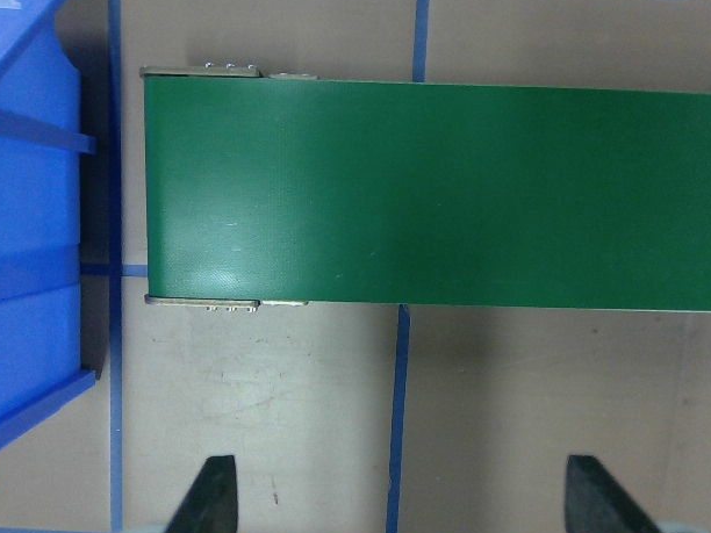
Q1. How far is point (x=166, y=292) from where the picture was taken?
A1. That's 37.8 cm.

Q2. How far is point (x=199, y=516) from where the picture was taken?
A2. That's 11.4 cm.

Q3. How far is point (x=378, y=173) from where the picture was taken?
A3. That's 37.2 cm.

